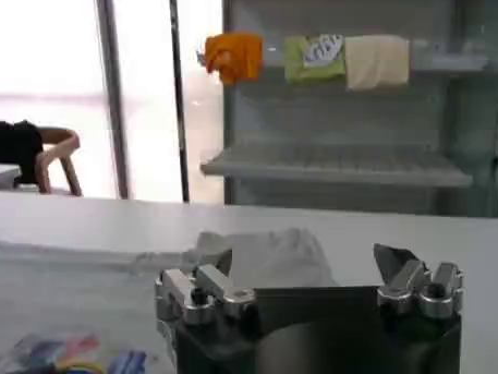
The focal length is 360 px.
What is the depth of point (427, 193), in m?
1.508
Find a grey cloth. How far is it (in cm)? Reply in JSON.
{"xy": [23, 290], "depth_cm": 41.2}
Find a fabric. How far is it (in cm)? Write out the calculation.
Location: (376, 53)
Edge pixels: (345, 62), (409, 62)
Apparent span = 409 - 345 = 64 px
Physical span ≈ 19.0 cm
Depth = focal length × physical span / apparent span = 360 × 19.0 / 64 = 106.9 cm
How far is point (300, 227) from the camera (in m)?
0.599
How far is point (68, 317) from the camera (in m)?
0.369
